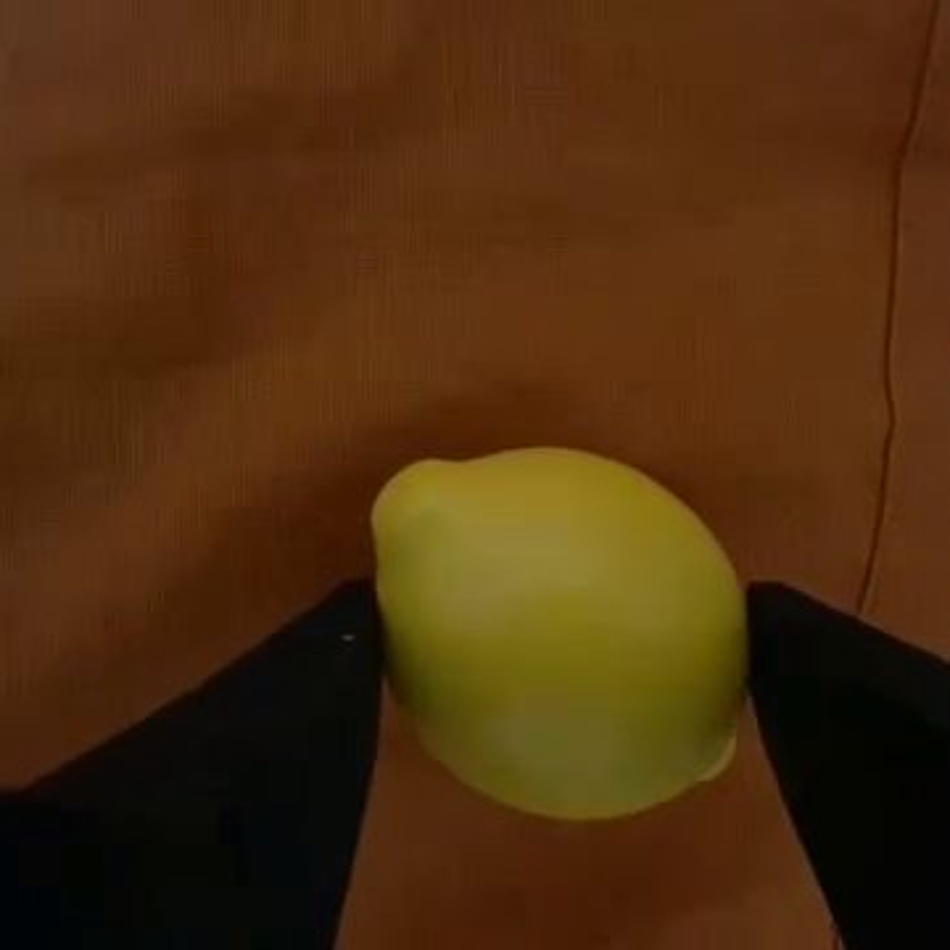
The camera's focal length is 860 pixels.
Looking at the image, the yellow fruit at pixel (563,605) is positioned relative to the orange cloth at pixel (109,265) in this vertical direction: down.
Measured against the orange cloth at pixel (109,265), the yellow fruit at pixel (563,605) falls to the right in the image.
